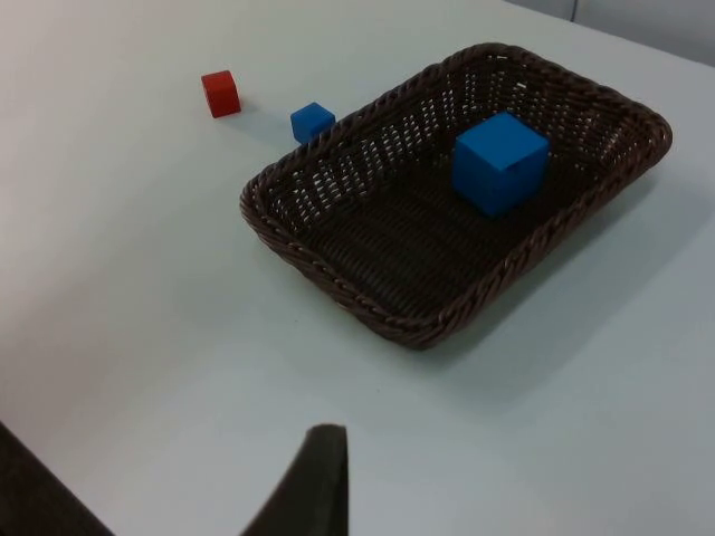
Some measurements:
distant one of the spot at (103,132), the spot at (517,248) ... spot at (103,132)
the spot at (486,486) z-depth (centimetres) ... 40.4
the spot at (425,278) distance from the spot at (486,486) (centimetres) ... 15.9
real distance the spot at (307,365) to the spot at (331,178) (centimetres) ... 15.2
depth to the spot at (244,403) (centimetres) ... 45.0
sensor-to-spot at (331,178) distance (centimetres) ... 52.7
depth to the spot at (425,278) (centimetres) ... 50.0
